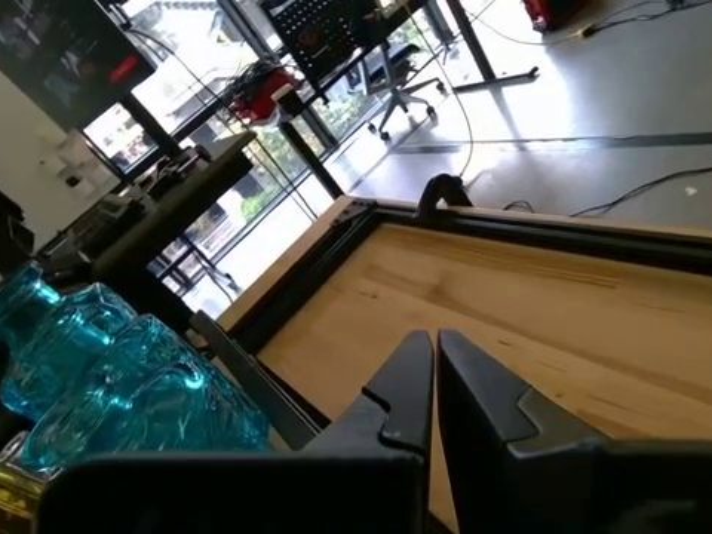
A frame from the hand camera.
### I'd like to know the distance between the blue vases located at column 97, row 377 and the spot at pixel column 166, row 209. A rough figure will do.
Just about 32in.

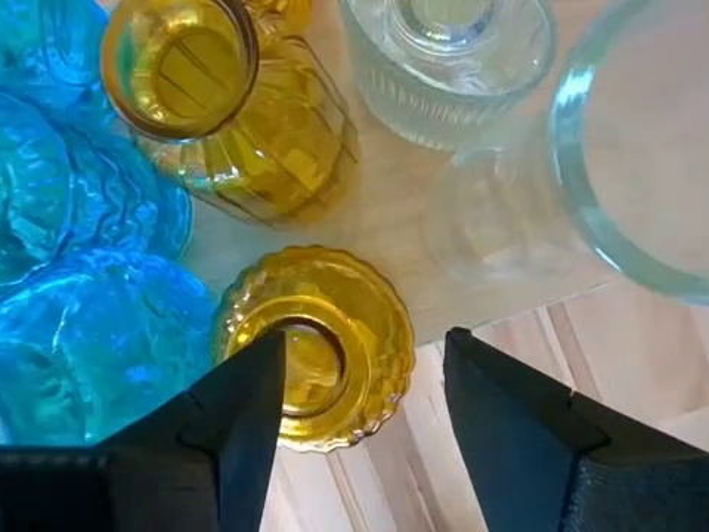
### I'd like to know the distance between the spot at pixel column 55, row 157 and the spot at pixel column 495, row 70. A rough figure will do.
Just about 5in.

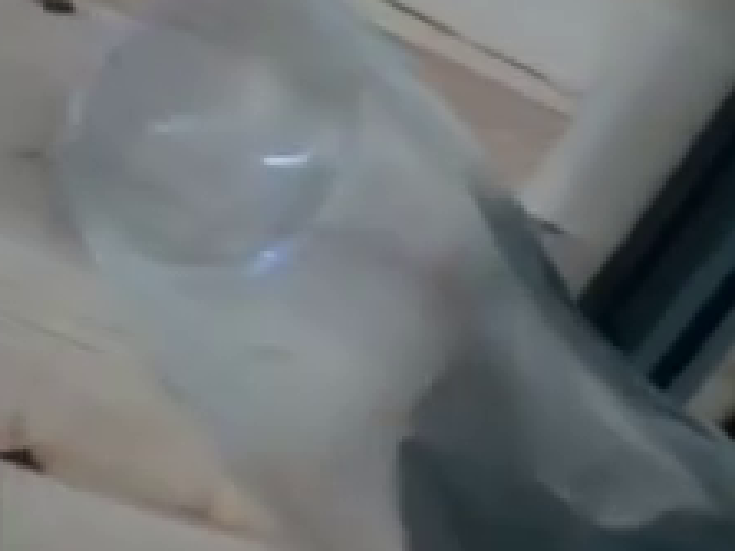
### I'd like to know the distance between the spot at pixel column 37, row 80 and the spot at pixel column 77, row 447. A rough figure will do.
Just about 3in.

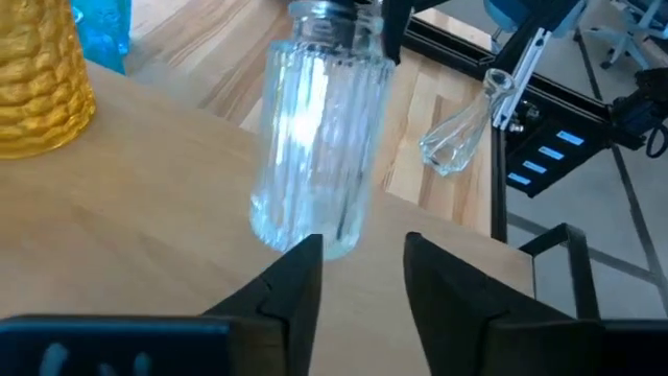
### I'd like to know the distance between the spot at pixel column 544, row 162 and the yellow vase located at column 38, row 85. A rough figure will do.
Just about 29in.

